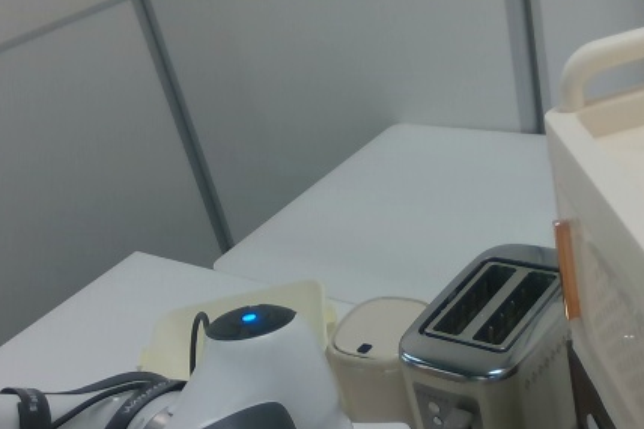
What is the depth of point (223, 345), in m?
0.66
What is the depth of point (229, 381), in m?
0.66
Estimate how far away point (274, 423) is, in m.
0.66
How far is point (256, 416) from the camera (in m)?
0.66
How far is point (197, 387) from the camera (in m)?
0.66
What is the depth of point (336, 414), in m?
0.72
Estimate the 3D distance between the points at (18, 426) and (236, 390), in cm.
15.6
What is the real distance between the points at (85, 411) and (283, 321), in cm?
16.9
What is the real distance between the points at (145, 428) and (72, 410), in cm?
6.8
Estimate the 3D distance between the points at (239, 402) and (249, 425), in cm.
1.8
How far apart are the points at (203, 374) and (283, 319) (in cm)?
7.0
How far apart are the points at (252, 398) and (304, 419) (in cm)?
5.0
